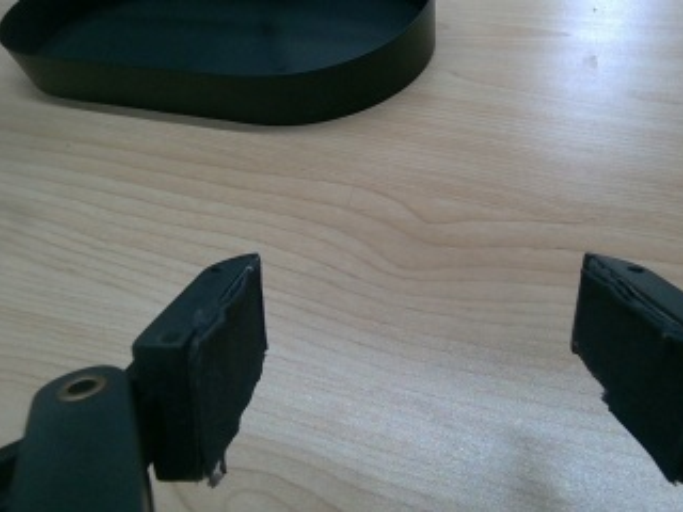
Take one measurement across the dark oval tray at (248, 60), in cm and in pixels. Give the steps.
Physical size ≈ 25.0 cm
Opposite edges: (18, 61), (427, 61)
Size in pixels = 427 − 18 = 409 px
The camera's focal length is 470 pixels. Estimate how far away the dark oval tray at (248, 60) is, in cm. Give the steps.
Distance from the camera = focal length × physical size / size in pixels = 470 × 25.0 / 409 = 28.7 cm
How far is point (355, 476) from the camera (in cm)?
13.8
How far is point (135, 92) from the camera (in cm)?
26.5
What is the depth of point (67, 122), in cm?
27.6
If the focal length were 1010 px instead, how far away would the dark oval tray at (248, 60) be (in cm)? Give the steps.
Distance from the camera = focal length × physical size / size in pixels = 1010 × 25.0 / 409 = 61.7 cm
